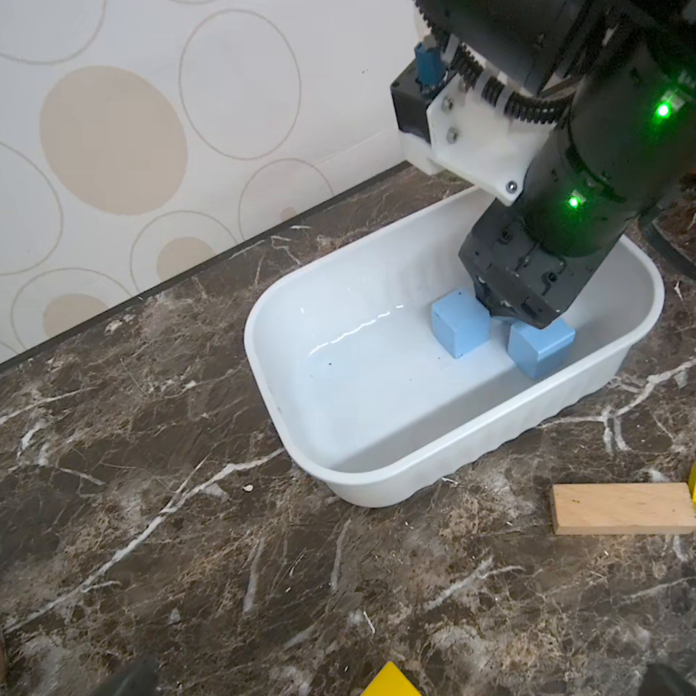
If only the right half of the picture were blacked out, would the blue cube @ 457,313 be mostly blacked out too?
yes

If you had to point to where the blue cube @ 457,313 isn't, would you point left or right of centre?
left

